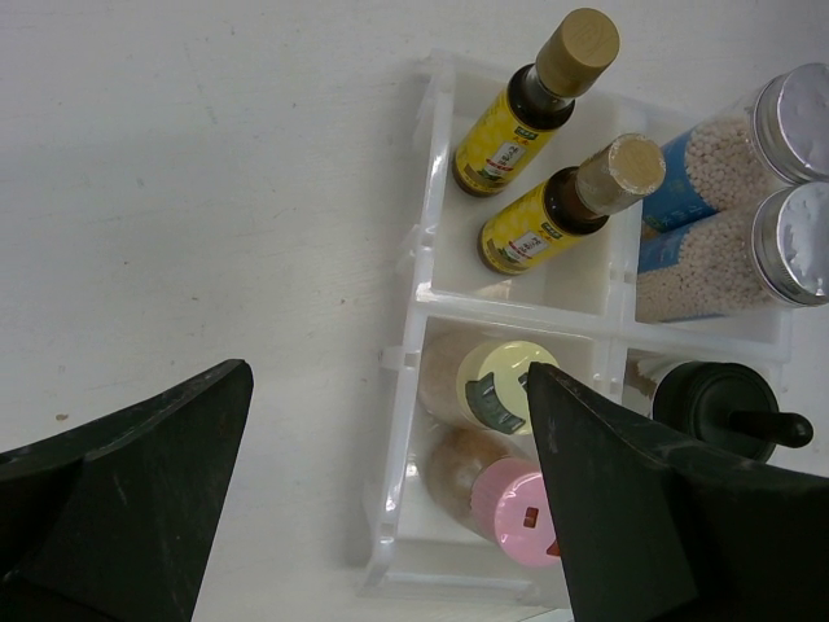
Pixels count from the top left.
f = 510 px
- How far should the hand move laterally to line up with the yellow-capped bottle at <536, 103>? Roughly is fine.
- Right 7 centimetres.
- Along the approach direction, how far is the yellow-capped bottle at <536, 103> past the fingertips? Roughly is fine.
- 16 centimetres.
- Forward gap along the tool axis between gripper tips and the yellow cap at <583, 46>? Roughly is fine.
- 15 centimetres.
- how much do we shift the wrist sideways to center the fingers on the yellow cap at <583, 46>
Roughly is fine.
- Right 8 centimetres.
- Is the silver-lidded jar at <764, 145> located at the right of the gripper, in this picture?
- Yes.
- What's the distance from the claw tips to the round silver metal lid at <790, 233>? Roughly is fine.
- 21 centimetres.
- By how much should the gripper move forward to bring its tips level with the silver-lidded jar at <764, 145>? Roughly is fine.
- 14 centimetres.
